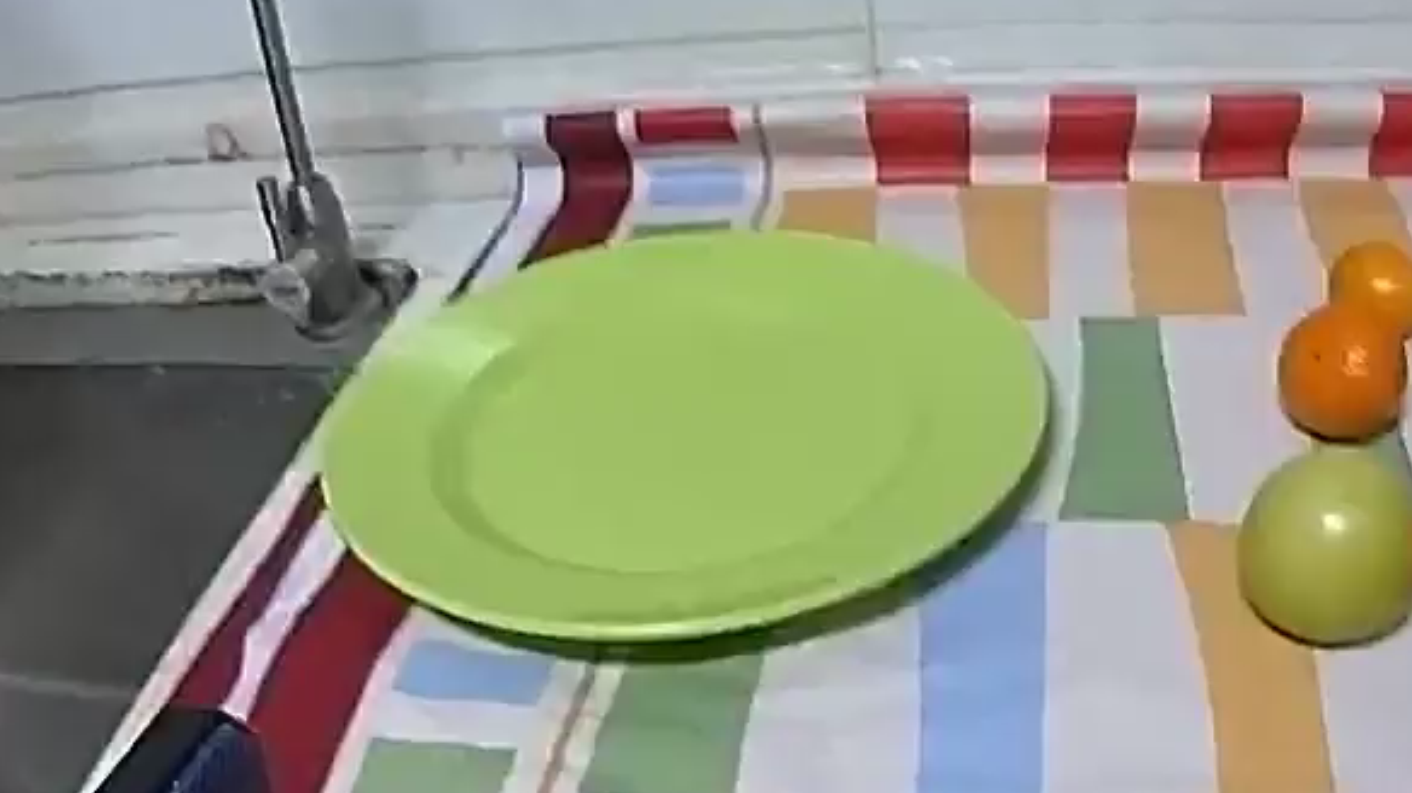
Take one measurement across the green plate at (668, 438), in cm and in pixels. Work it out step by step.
Real size: about 21.5 cm
Edges: (329, 513), (1038, 359)
Size in the image = sqrt((1038 - 329)^2 + (513 - 359)^2) = 726 px
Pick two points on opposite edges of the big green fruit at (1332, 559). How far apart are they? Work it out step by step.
Real size: about 4.9 cm
Edges: (1332, 446), (1332, 644)
Size in the image = 644 - 446 = 198 px
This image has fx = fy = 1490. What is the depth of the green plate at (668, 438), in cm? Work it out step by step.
Depth = focal length * real size / size in the image = 1490 * 21.5 / 726 = 44.1 cm
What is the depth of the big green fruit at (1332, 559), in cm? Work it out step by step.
Depth = focal length * real size / size in the image = 1490 * 4.9 / 198 = 36.9 cm
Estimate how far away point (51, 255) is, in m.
0.629
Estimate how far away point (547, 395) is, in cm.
47.1
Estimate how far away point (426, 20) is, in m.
0.614
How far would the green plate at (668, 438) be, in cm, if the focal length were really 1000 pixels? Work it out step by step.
Depth = focal length * real size / size in the image = 1000 * 21.5 / 726 = 29.6 cm
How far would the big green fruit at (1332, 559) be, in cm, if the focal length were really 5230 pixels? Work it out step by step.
Depth = focal length * real size / size in the image = 5230 * 4.9 / 198 = 129.4 cm
